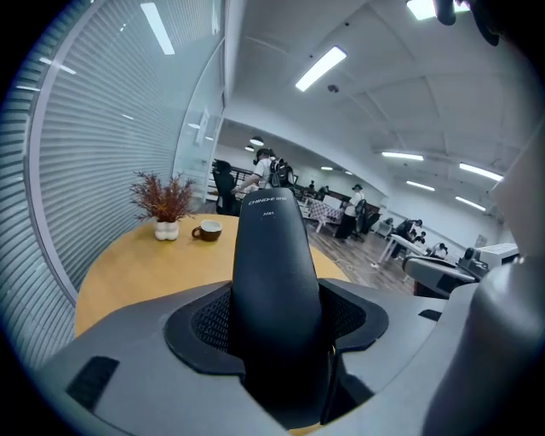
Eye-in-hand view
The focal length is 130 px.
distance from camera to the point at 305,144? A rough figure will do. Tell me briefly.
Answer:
Somewhere near 11 ft.
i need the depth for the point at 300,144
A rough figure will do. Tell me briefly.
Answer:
The point at 300,144 sits about 11 ft away.
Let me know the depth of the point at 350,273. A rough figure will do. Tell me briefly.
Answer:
Depth: 6 ft.
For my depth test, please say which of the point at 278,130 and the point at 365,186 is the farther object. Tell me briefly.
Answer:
The point at 365,186 is further away.
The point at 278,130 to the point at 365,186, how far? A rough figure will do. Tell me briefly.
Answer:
They're about 14 ft apart.
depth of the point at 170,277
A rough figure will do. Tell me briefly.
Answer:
About 1 ft from the camera.
